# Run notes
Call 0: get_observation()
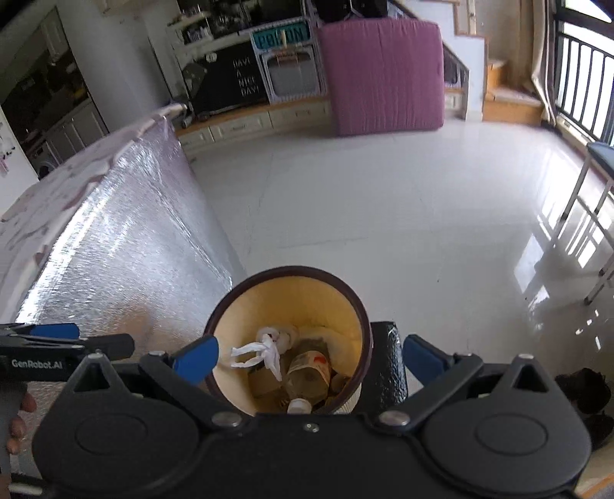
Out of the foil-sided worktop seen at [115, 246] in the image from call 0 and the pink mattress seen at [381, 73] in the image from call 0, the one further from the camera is the pink mattress.
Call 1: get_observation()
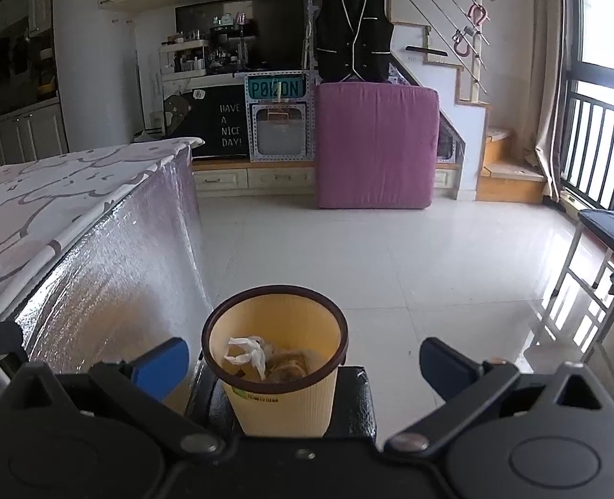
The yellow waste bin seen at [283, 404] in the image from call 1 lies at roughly 525 mm from the camera.
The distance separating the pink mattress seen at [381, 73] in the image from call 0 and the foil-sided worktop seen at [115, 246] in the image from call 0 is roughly 1644 mm.
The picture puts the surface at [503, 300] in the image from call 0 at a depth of 847 mm.
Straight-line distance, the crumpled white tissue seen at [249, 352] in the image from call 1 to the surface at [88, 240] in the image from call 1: 342 mm.
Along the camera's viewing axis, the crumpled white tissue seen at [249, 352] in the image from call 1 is 611 mm out.
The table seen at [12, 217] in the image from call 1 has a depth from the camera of 440 mm.
